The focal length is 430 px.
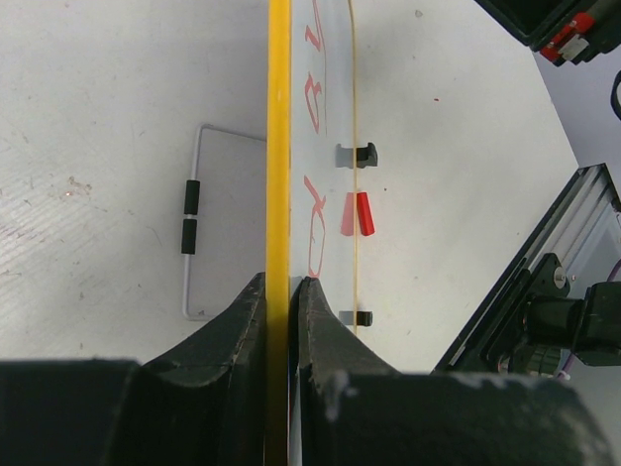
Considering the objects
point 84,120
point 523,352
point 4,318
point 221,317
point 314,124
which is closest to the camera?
point 221,317

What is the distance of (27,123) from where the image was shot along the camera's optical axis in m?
0.273

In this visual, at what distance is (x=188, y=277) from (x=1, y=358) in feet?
0.420

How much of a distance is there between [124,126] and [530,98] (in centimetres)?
53.9

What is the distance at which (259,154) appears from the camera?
365 millimetres

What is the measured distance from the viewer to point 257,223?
0.361 m

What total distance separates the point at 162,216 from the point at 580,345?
45.3cm

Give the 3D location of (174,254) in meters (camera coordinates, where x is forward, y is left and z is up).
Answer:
(0.322, 0.103, -0.016)

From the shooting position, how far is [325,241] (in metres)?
0.185

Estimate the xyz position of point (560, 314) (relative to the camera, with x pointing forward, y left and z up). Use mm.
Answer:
(509, -295, -97)

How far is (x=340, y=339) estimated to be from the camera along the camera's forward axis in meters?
0.089

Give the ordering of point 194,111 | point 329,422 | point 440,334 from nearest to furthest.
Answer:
point 329,422 < point 194,111 < point 440,334

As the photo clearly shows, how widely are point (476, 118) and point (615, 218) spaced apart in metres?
0.374

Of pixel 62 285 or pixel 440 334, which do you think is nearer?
pixel 62 285

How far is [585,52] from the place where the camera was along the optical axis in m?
0.172

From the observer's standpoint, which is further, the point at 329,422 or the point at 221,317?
the point at 221,317

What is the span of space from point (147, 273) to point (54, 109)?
0.127 meters

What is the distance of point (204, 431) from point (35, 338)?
278 millimetres

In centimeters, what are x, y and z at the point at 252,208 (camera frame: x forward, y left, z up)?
(35.9, 4.9, 2.0)

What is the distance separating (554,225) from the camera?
61.3 cm

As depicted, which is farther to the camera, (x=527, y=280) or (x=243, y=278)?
(x=527, y=280)

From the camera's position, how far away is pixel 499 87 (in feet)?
1.834

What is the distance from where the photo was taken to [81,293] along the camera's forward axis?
0.939ft
